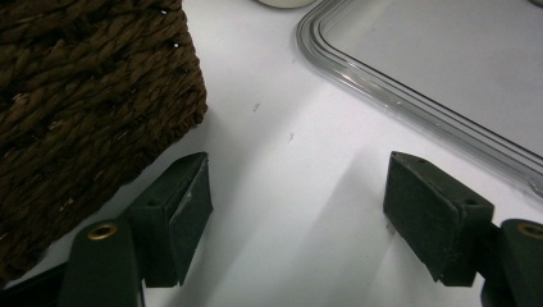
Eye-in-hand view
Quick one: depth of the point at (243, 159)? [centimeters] 11.3 centimeters
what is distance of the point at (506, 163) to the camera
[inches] 4.5 inches
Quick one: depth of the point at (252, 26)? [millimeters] 154 millimeters
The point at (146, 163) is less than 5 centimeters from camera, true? no
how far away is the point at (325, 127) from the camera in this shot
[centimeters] 12.1 centimeters
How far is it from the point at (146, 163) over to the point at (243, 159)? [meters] 0.037 meters
